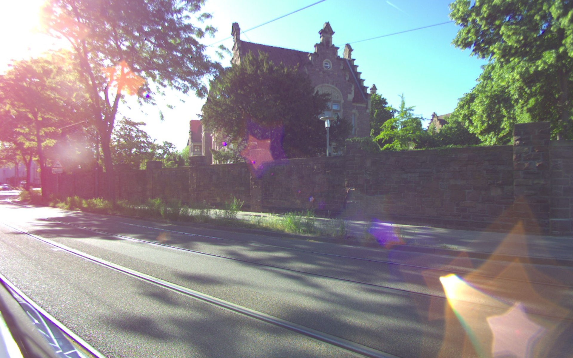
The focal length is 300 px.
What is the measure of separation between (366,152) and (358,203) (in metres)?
1.75

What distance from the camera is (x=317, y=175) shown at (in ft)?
37.5

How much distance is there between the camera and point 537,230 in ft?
24.3

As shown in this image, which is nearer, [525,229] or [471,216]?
[525,229]

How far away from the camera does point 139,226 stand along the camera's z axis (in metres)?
11.1

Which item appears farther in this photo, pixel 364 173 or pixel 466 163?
pixel 364 173

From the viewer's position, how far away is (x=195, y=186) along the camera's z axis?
53.1 ft

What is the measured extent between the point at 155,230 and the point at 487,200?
11.6m

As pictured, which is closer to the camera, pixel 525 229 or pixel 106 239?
pixel 525 229

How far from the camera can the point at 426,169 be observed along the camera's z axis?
9106 mm

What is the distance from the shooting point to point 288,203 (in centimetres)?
1235

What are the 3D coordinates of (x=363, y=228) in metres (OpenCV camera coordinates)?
(2.40, 1.47, 8.83)

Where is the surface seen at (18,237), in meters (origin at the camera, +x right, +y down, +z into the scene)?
(-7.67, 1.69, 8.67)

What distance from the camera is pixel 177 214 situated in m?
11.3

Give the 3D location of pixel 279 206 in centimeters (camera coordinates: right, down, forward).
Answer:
(-11, 118, 1270)

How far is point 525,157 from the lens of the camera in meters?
7.54

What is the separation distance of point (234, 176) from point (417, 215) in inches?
330

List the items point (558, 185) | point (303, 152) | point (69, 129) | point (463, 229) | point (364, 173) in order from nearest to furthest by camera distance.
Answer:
point (558, 185)
point (463, 229)
point (364, 173)
point (303, 152)
point (69, 129)

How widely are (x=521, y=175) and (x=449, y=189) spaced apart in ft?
5.58

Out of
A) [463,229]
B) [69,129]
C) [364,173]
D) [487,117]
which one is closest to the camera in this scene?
[463,229]

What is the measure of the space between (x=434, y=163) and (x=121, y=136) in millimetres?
42692

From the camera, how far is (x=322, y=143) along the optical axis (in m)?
21.6

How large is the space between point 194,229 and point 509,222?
9202 millimetres
